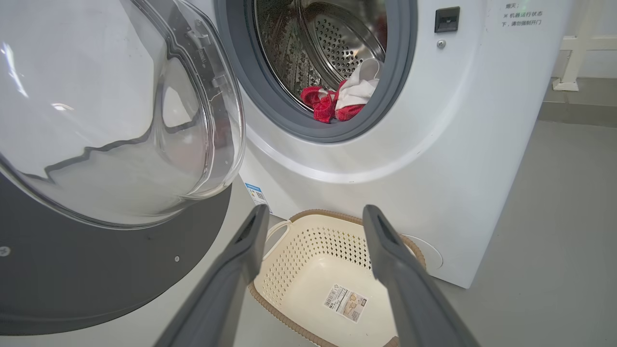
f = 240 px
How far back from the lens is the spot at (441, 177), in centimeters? Looks like 33.2 centimeters.
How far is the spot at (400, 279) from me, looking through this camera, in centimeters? Somewhere near 7.0 centimeters.
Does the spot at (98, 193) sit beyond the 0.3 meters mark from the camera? no
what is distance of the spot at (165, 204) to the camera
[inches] Depth: 10.3 inches.
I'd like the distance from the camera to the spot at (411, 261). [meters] It's 0.074 meters away.
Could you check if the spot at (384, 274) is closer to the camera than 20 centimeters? yes
